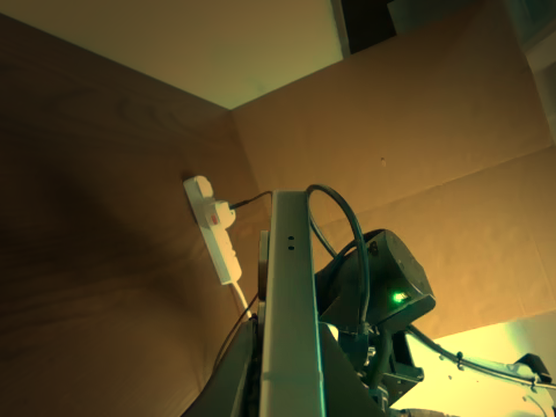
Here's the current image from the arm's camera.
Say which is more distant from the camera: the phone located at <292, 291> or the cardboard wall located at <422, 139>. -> cardboard wall
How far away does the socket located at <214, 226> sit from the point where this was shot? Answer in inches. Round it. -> 27
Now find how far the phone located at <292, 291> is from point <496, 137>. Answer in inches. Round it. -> 40
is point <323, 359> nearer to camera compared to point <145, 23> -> yes
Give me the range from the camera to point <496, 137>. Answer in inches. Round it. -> 37
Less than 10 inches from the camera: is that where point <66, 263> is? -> no
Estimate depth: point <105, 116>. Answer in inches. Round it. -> 22
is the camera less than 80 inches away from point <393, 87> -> yes
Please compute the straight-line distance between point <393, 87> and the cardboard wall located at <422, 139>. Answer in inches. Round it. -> 6
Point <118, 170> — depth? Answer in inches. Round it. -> 21
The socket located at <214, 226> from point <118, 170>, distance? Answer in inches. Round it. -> 8
